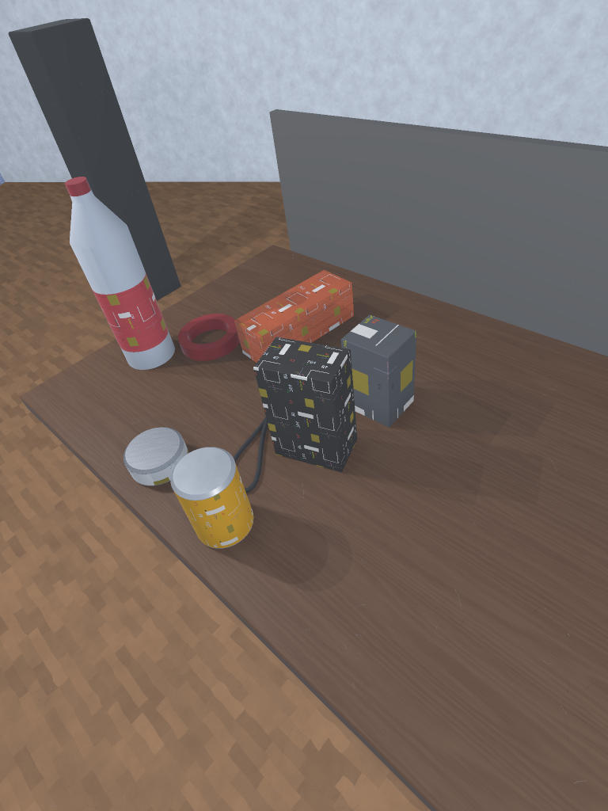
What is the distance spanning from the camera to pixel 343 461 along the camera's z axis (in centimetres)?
65.1

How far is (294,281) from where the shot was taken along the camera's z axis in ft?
3.354

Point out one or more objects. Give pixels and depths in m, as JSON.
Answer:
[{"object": "bottle", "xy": [118, 279], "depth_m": 0.749}]

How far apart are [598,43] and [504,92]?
411 millimetres

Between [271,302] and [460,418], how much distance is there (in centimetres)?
37.1

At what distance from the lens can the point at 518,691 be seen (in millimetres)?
451

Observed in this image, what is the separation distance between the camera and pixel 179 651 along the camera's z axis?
1129mm

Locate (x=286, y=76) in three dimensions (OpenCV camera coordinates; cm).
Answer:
(-9.4, -182.5, 271.4)

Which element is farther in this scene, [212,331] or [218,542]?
[212,331]

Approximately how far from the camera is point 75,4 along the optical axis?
2.809 meters

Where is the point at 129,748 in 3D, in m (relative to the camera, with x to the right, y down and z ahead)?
(-0.358, 0.702, 1.004)

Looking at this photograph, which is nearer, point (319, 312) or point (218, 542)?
point (218, 542)

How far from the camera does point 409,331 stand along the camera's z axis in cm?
64.2

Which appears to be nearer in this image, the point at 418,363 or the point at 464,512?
the point at 464,512

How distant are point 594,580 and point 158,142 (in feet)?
11.697

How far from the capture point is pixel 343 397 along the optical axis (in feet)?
1.947

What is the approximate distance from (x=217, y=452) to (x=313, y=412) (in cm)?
12.3

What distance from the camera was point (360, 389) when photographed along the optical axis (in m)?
0.688
